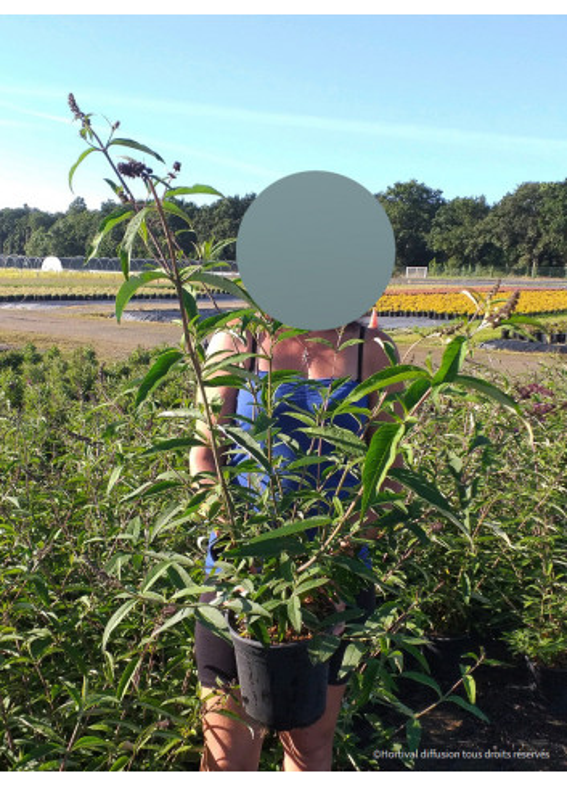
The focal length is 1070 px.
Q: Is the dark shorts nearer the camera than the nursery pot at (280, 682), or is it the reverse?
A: The nursery pot
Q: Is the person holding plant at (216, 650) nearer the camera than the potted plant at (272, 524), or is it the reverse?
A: The potted plant
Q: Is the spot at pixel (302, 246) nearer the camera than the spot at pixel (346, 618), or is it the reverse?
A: The spot at pixel (302, 246)
